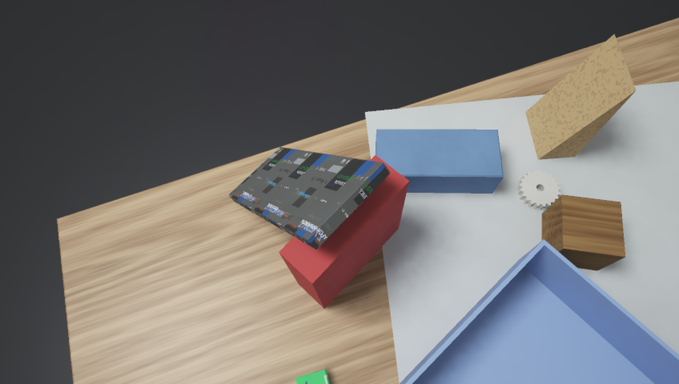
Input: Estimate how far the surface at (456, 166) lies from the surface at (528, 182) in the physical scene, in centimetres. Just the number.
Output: 8
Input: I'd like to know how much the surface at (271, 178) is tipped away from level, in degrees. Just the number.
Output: 46
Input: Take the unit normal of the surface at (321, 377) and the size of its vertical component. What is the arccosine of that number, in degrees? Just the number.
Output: 1
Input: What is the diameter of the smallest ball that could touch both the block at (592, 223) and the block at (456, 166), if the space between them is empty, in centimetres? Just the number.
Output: 5
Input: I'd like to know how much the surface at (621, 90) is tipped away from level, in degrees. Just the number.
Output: 72
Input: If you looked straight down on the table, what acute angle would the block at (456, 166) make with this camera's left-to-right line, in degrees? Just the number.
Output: 2
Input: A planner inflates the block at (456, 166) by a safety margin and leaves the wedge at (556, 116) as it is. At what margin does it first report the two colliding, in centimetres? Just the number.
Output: 5
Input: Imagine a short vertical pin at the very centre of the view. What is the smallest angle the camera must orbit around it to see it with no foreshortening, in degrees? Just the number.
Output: 67
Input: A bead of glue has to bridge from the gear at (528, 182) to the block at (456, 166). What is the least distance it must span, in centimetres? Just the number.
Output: 2
